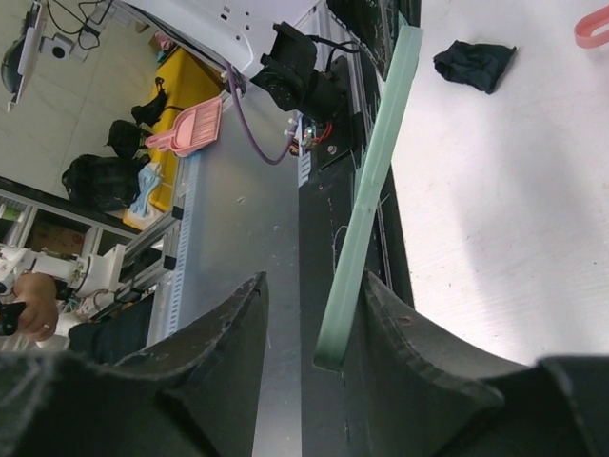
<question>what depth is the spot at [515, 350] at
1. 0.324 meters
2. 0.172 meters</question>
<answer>1</answer>
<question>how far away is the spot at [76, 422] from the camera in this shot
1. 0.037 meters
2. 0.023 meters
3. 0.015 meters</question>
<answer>1</answer>
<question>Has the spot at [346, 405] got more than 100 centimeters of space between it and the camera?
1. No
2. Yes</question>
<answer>1</answer>
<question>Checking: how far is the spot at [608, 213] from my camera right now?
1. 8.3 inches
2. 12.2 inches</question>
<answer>2</answer>
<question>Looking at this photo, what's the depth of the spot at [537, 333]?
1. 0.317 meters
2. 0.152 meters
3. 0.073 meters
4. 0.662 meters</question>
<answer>1</answer>
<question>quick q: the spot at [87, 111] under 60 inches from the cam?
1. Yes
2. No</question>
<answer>2</answer>
